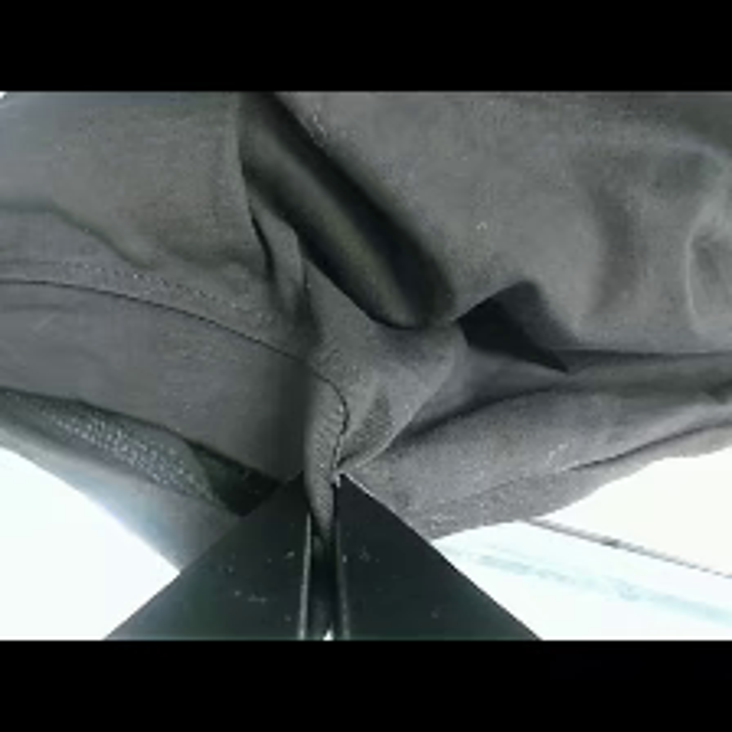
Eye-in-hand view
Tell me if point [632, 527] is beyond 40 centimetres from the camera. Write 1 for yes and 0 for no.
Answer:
0
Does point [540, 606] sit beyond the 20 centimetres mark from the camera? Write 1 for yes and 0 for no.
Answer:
1
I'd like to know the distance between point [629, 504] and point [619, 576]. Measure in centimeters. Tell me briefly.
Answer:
Point [629, 504] and point [619, 576] sit about 3.2 centimetres from each other.
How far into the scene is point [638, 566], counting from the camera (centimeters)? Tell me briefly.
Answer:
Point [638, 566] sits 29.9 centimetres from the camera.
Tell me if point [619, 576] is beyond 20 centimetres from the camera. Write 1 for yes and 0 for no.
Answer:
1
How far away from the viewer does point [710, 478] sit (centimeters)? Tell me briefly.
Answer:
Point [710, 478] is at a depth of 28.9 centimetres.
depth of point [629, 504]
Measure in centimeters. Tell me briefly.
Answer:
The camera sees point [629, 504] at a depth of 28.9 centimetres.
